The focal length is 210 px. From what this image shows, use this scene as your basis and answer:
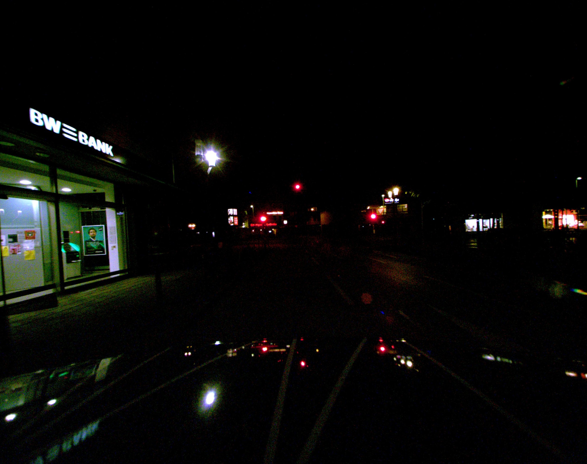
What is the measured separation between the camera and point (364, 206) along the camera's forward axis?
46.5 m

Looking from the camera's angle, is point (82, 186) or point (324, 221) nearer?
point (82, 186)

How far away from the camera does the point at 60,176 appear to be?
6109mm

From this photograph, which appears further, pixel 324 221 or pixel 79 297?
pixel 324 221

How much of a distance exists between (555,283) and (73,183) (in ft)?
46.6

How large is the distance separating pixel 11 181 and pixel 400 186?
48.3m

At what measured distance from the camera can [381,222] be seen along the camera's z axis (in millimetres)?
44073

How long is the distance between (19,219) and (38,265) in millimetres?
1508

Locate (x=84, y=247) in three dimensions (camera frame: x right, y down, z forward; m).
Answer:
(-8.42, 0.64, 8.60)

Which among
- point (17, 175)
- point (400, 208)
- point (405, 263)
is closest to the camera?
point (17, 175)

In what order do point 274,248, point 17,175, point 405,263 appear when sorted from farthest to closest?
1. point 274,248
2. point 405,263
3. point 17,175

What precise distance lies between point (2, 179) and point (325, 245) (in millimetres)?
22123

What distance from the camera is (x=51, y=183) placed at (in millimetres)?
5531

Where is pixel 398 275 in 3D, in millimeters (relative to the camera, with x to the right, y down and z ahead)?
(3838, 1563, 7425)

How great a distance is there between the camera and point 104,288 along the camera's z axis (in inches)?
272

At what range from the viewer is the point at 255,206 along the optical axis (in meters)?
55.4

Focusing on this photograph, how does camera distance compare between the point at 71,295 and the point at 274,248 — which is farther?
the point at 274,248

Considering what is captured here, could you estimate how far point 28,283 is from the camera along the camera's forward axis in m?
6.74

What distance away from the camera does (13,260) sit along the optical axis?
656cm

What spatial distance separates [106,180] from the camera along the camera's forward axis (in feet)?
22.3

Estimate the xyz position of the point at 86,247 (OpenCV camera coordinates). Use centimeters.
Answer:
(-836, 64, 863)

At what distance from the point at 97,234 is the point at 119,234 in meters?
1.66

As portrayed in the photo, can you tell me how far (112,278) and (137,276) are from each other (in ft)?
4.32
